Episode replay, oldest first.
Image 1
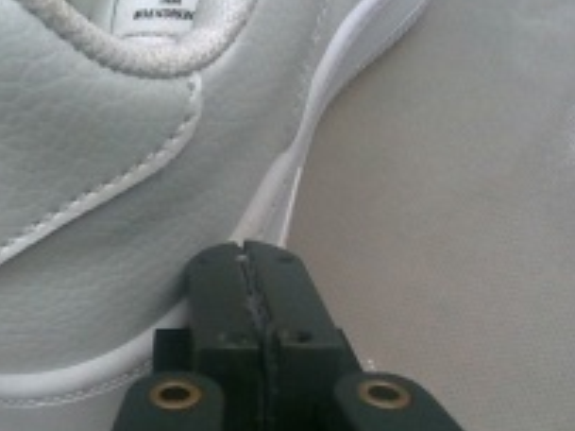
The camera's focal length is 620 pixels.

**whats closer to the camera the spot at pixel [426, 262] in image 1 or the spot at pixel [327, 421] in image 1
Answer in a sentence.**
Pretty sure it's the spot at pixel [327, 421] in image 1.

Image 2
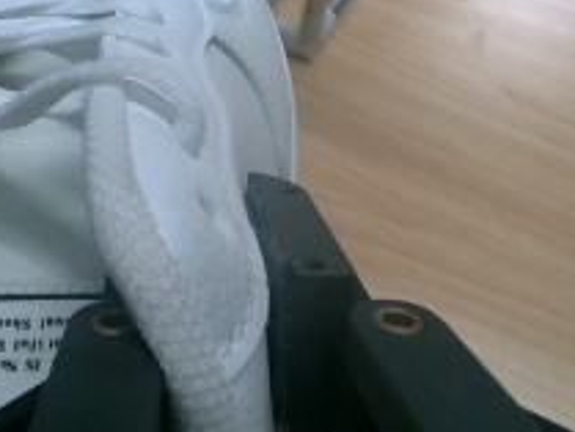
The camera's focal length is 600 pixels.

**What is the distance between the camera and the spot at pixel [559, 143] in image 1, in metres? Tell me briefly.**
Depth: 0.195 m.

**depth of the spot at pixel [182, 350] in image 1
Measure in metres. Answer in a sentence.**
I'd say 0.089 m.

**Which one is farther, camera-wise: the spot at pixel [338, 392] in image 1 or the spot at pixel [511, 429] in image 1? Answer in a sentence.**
It's the spot at pixel [511, 429] in image 1.

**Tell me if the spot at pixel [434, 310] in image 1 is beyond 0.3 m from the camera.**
No.

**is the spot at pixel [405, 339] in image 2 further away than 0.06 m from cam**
Yes.

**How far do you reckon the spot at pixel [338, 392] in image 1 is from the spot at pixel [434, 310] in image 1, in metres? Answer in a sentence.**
I get 0.096 m.

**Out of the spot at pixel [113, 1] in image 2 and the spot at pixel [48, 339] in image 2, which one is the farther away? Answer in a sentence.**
The spot at pixel [113, 1] in image 2 sits farther back.

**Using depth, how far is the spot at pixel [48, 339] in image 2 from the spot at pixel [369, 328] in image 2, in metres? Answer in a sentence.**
The distance is about 0.050 m.

